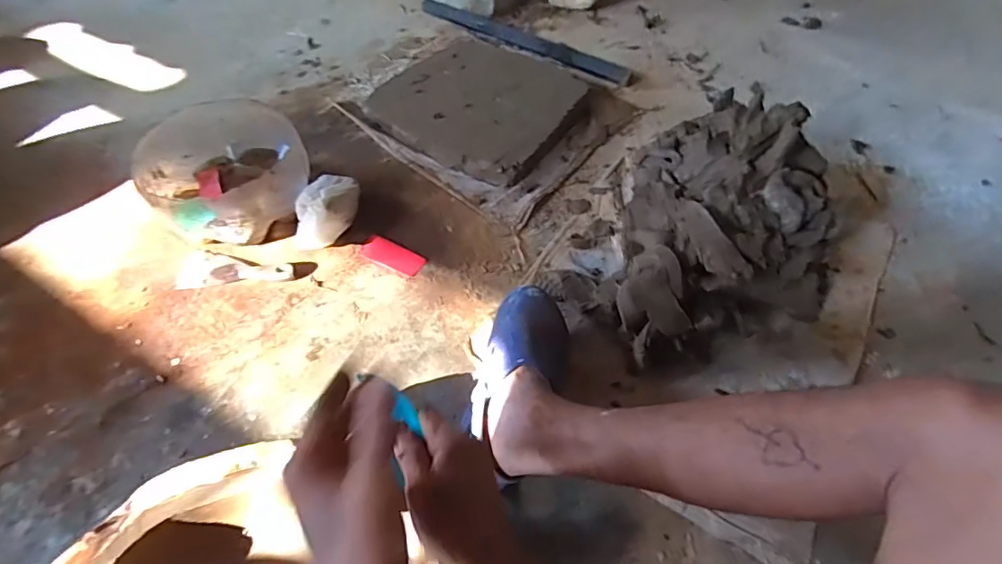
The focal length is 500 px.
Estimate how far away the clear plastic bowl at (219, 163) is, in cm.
81.2
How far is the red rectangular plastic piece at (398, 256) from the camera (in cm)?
80.7
